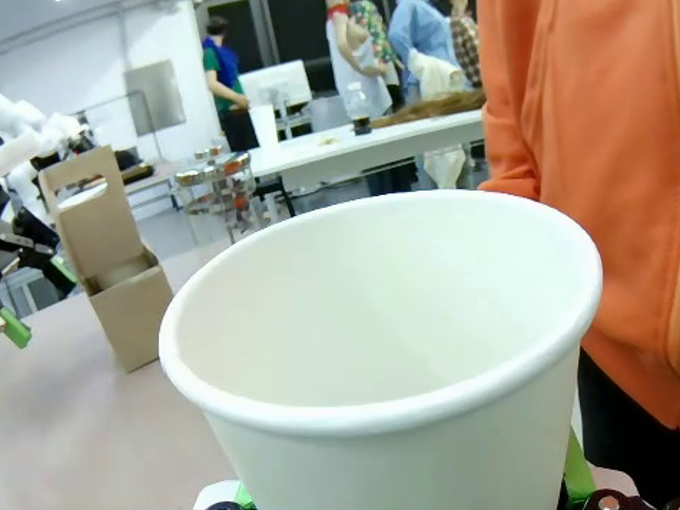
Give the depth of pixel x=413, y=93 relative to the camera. Around 2752mm.
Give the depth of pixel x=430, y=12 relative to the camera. Around 2594mm.
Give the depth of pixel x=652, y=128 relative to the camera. Around 236mm.
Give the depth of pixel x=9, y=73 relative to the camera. Around 5005mm.
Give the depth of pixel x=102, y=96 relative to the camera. Around 5571mm.
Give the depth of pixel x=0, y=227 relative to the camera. Around 434mm.
